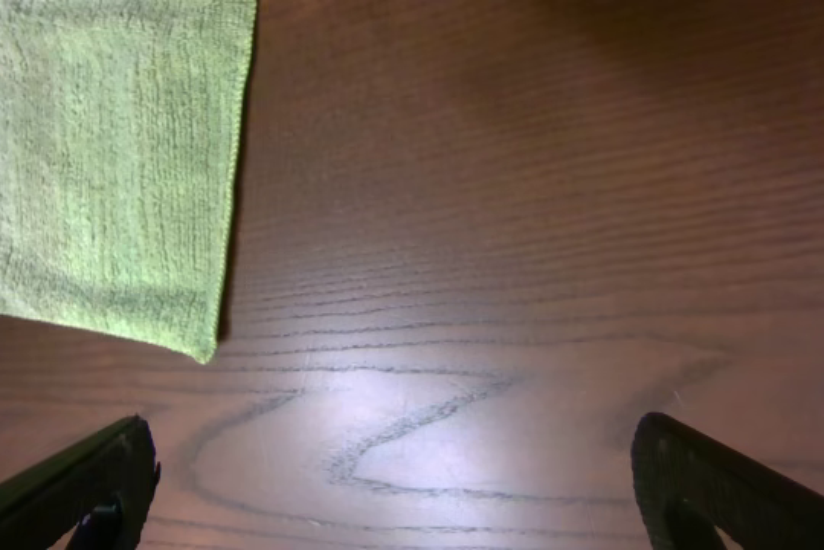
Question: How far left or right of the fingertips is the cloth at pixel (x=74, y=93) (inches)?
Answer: Left by 6.1 inches

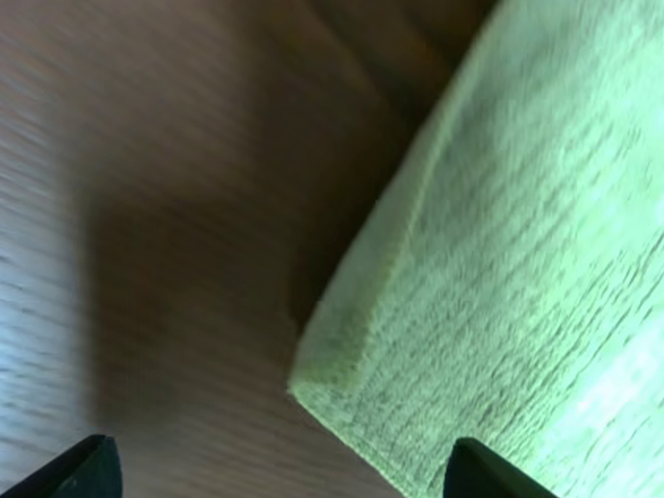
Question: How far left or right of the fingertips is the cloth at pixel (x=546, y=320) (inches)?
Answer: Right by 3.5 inches

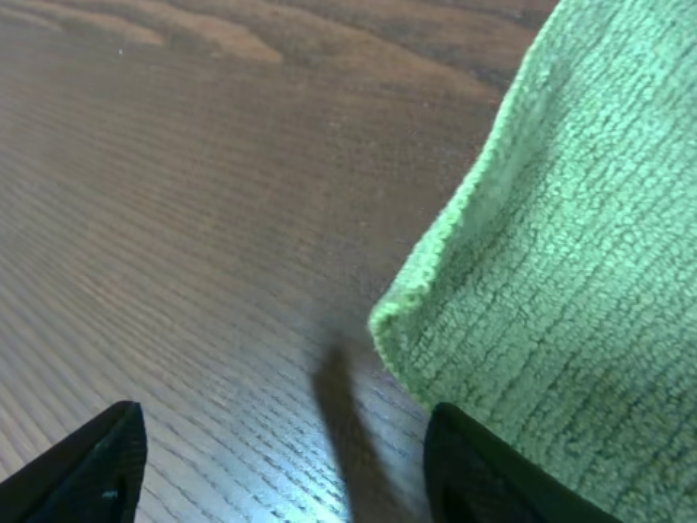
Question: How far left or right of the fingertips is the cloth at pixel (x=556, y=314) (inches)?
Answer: Right by 2.5 inches

